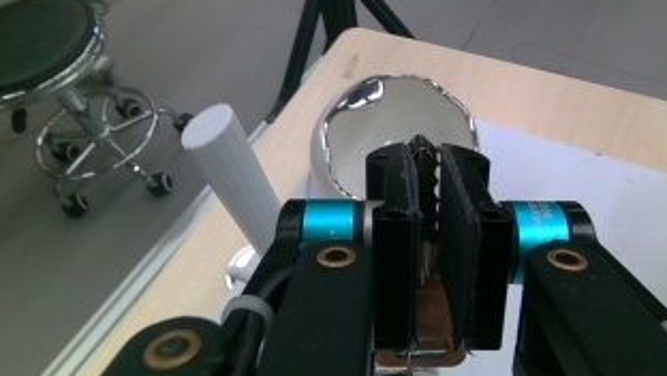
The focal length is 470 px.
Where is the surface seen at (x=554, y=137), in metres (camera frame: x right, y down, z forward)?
(0.232, -0.052, 0.462)

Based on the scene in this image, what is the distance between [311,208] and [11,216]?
4.929 ft

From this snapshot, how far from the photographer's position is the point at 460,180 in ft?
0.301

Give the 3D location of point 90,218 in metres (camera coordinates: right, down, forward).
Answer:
(-0.628, 0.079, 1.280)

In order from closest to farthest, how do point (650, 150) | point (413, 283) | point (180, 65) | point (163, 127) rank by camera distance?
point (413, 283) → point (650, 150) → point (163, 127) → point (180, 65)

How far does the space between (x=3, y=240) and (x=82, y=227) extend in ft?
0.670

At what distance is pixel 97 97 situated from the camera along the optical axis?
137.6 centimetres

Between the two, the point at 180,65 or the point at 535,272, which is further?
the point at 180,65

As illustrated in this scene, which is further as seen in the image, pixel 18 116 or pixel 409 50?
pixel 18 116

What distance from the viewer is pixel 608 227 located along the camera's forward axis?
38.1cm

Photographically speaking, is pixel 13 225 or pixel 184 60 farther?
pixel 184 60

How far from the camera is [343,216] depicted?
0.086 m

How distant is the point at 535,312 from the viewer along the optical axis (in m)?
0.067

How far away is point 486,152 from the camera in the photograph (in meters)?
0.443

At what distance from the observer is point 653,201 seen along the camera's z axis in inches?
15.26

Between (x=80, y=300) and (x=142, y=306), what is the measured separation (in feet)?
2.776

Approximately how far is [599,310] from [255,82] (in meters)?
1.506

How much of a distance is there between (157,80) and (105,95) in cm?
21.2

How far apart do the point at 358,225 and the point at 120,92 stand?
143.4 centimetres

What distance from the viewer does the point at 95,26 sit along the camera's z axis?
1010 mm

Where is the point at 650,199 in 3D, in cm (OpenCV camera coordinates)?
(28.4, 1.1, 38.9)

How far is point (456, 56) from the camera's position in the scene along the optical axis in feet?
1.804

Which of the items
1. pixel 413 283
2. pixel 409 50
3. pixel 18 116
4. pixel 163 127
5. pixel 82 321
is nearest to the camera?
pixel 413 283
